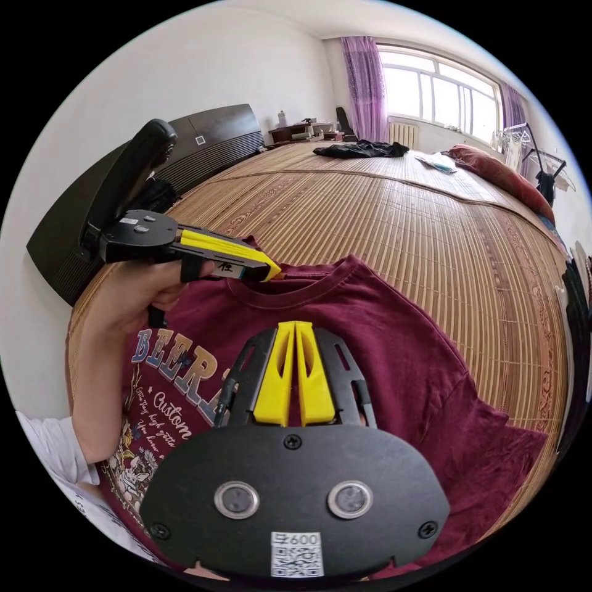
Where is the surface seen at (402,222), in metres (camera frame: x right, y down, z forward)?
(0.239, -0.179, 0.322)

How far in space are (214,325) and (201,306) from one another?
56 mm

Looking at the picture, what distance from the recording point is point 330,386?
0.227 feet

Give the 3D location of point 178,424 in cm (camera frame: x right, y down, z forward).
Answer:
(-16.7, 17.2, 17.3)

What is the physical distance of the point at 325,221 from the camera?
0.363 meters

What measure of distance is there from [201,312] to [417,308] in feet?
1.107

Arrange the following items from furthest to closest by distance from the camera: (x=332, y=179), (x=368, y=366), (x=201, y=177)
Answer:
(x=201, y=177) → (x=332, y=179) → (x=368, y=366)

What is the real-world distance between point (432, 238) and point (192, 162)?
191.1cm

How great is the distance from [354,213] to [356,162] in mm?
571

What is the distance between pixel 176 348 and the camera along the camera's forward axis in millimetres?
243

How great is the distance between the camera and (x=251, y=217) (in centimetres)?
43.5

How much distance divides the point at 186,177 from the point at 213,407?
182.9 centimetres

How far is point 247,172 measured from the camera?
803 millimetres

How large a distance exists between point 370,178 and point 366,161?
33.2 cm

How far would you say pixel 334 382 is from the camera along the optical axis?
0.070 meters

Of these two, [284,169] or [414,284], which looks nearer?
[414,284]

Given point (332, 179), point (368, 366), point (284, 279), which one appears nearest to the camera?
point (368, 366)

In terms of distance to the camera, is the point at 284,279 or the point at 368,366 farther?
the point at 284,279

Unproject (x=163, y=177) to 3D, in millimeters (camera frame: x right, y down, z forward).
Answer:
(-1140, -1066, 976)

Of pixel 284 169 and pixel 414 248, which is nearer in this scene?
pixel 414 248

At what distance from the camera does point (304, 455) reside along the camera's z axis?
40mm

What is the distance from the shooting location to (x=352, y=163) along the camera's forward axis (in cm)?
64.8

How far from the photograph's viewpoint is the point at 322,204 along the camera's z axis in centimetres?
41.1
